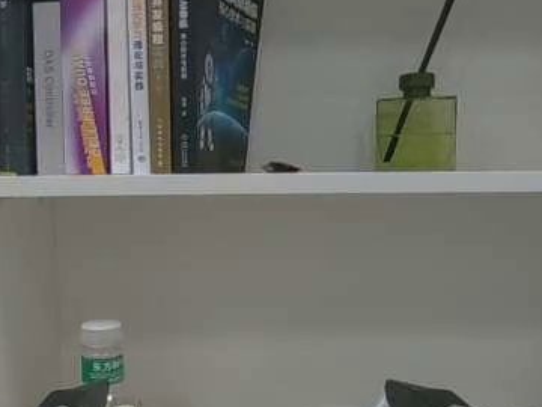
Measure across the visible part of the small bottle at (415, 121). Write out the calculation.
Physical span ≈ 8.7 cm
Opposite edges: (376, 120), (454, 122)
Span in pixels = √((454 − 376)² + (122 − 120)²) = 78 px
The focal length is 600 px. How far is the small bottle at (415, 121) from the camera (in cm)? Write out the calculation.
Distance from the camera = focal length × physical span / span in pixels = 600 × 8.7 / 78 = 66.9 cm
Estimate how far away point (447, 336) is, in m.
0.783
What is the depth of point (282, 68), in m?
0.740
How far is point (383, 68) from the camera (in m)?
0.743
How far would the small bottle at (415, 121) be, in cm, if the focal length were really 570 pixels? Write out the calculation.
Distance from the camera = focal length × physical span / span in pixels = 570 × 8.7 / 78 = 63.6 cm
